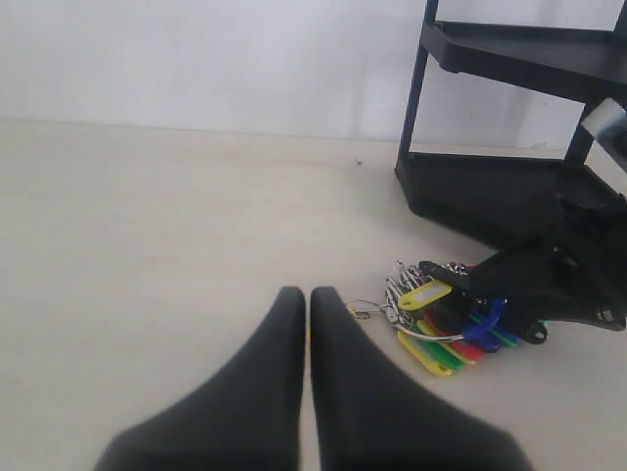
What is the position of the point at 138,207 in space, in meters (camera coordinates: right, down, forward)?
(-0.181, -0.007, 0.508)

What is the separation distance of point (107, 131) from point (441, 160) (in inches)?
17.56

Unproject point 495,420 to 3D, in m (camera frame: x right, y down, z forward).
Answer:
(0.120, 0.135, 0.318)

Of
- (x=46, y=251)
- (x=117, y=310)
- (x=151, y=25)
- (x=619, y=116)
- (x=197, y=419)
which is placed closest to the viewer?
(x=197, y=419)

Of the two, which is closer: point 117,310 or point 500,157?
point 117,310

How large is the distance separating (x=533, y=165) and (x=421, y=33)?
236 mm

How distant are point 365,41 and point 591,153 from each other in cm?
35.4

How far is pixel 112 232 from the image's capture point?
469 mm

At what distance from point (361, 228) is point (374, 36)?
10.59 inches

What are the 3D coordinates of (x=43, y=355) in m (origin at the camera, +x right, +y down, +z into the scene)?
(-0.189, 0.100, 0.344)

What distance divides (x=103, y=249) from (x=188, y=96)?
29.0cm

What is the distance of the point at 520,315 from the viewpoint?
0.34 meters

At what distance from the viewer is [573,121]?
2.214ft

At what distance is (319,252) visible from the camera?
457 millimetres

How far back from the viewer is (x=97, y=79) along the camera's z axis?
0.65m

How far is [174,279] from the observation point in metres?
0.42

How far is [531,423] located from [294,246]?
0.790 feet

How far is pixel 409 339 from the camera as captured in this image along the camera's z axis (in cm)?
36.0

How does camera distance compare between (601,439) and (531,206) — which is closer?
(601,439)

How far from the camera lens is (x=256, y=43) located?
623 mm

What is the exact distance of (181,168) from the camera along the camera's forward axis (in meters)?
0.59

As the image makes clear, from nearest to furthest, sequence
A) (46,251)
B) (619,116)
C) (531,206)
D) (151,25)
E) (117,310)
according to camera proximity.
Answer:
(619,116) < (117,310) < (46,251) < (531,206) < (151,25)

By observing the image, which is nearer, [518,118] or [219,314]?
[219,314]
